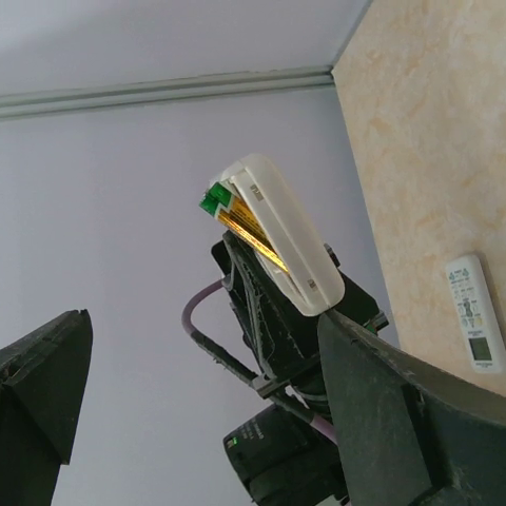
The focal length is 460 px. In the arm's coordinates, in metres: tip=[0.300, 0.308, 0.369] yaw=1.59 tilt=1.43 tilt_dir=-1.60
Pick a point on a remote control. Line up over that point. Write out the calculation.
Remote control: at (284, 248)
Spot straight below the gripper: (293, 308)
Gap right in the picture ≈ -0.001 m
Gap up in the picture ≈ 0.028 m
Picture right, in the arm's axes = (cos(yaw), sin(yaw)) = (cos(1.59), sin(1.59)) = (-0.019, 1.000)
Picture up, in the arm's axes = (-sin(yaw), cos(yaw)) = (-1.000, -0.019)
Move = gap right · picture right + gap up · picture up = -0.001 · (-0.019, 1.000) + 0.028 · (-1.000, -0.019) = (-0.028, -0.002) m
Goal = tip + move = (0.300, 0.308) + (-0.028, -0.002) = (0.272, 0.306) m
Distance to move = √((-0.028)² + (-0.002)²) = 0.028 m
Lined up already (within 0.02 m)? 0.028 ≥ 0.02, so no
